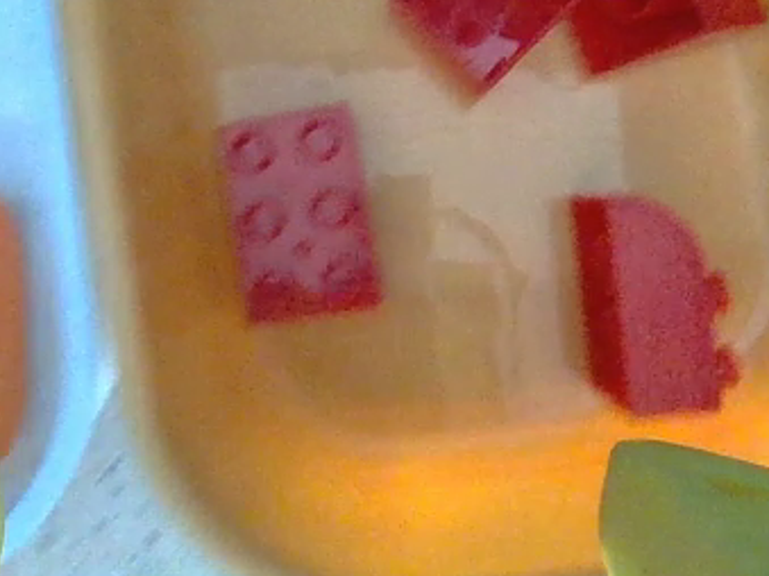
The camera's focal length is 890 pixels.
With 60 mm more along my pointing direction, would I still be short of the red lego @ (293,164)?
yes

